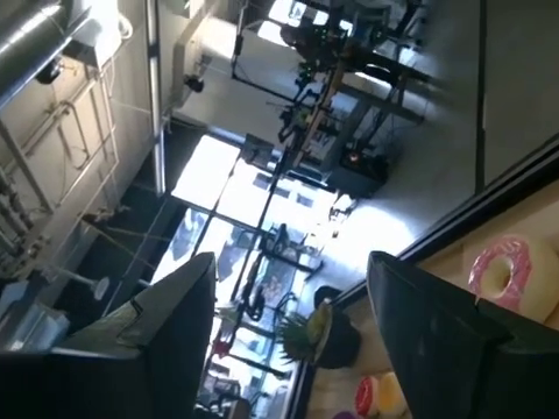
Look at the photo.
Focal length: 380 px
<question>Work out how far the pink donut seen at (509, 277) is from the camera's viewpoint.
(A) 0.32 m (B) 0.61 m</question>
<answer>(A) 0.32 m</answer>
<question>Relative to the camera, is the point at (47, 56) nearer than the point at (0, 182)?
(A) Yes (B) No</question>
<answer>(A) Yes</answer>
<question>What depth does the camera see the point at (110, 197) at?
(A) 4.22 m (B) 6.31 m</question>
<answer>(A) 4.22 m</answer>
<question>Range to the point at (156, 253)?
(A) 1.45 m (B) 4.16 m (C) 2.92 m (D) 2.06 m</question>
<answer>(B) 4.16 m</answer>
